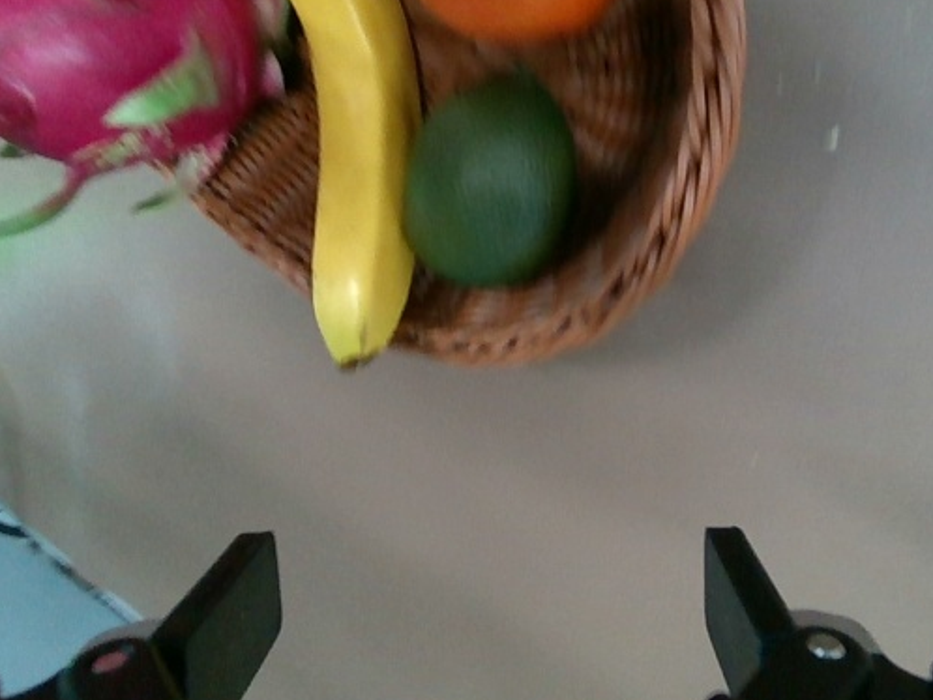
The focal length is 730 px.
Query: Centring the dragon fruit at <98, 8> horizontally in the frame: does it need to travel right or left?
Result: Right.
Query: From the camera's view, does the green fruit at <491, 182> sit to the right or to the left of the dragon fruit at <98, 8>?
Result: Right.
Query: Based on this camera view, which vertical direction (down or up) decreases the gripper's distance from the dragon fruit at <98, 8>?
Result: Up.
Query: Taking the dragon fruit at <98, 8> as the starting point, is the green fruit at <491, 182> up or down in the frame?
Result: Down.
